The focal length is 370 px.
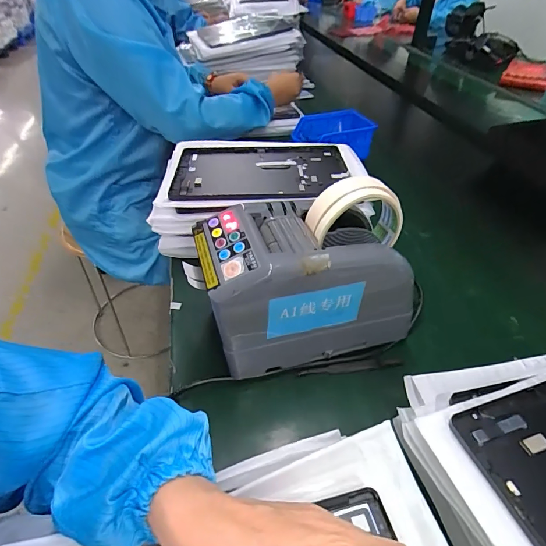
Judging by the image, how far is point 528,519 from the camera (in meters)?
0.223

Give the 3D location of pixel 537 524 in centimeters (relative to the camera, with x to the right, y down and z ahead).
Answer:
(16.0, 15.1, 22.1)

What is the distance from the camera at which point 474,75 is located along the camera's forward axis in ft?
4.455

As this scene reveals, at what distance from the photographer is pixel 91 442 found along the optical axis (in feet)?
0.778

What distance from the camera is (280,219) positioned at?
0.356 metres

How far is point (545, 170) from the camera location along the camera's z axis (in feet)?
2.402

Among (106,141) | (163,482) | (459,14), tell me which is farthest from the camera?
(459,14)

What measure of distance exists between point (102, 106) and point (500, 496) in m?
0.836

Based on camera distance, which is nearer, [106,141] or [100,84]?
[100,84]

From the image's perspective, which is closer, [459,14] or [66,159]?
[66,159]

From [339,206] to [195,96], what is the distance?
491mm

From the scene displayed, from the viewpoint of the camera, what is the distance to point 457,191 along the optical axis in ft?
2.830

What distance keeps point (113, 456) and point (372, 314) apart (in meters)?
0.245

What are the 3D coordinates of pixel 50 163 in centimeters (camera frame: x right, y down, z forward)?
(-51.1, -25.0, 84.2)

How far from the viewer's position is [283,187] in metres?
0.497

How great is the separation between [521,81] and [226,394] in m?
1.352

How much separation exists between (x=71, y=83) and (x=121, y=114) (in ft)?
0.319

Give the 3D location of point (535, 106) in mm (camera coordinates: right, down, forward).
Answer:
(817, -518, 1140)

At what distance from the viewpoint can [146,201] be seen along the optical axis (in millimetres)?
889

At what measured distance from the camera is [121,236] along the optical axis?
88.1cm

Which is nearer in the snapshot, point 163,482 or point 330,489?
point 163,482

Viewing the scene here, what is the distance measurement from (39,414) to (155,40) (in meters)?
0.665

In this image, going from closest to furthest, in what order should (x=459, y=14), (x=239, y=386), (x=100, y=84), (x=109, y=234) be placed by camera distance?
(x=239, y=386) → (x=100, y=84) → (x=109, y=234) → (x=459, y=14)
